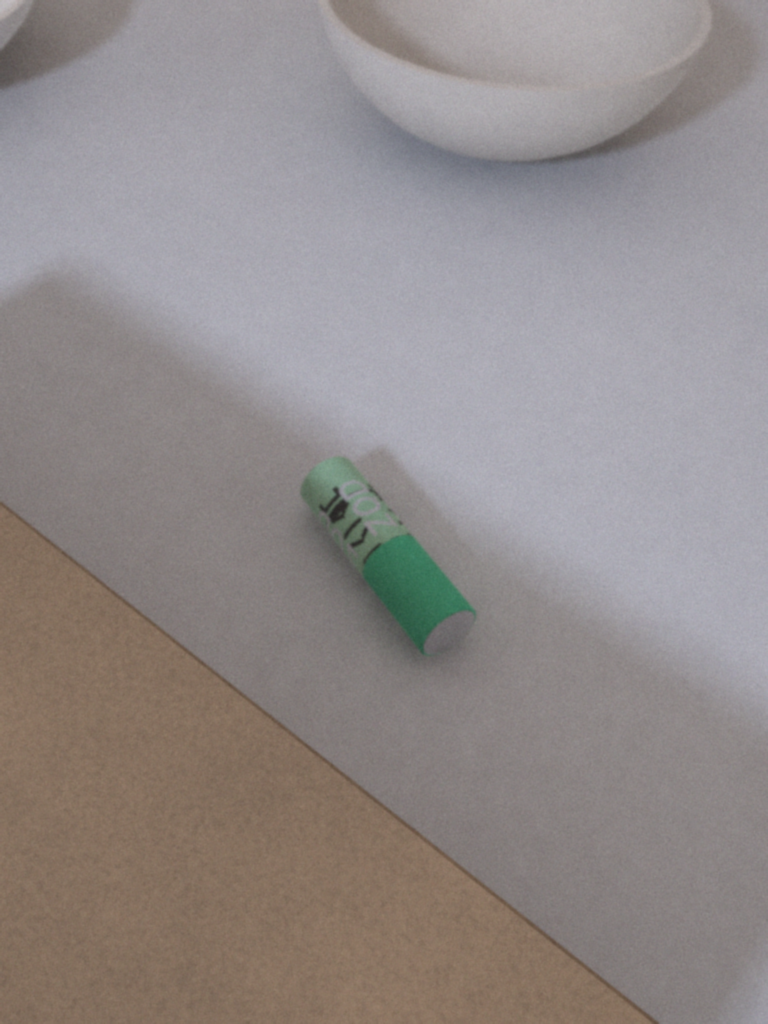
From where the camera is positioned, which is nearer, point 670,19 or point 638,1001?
point 638,1001

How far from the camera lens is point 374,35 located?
36.5 cm

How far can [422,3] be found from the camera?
1.241ft

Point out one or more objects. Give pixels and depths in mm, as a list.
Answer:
- bowl (516,58): 384 mm

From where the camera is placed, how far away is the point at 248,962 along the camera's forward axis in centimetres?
12.0

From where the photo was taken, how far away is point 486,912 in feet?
0.41

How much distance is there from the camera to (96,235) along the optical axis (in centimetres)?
31.2

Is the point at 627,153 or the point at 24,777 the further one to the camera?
the point at 627,153

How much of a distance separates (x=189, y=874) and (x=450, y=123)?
0.25 meters

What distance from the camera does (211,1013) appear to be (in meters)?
0.12

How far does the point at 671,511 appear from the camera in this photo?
0.819 ft

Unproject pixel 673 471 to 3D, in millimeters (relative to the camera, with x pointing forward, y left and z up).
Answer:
(258, -72, 10)

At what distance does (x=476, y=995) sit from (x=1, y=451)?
18.4 cm

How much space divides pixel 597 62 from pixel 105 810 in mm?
332

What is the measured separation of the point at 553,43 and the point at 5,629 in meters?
0.32

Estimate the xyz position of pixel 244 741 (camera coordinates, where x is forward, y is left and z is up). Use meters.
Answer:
(0.138, 0.019, -0.031)

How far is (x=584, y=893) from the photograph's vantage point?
18.9 cm
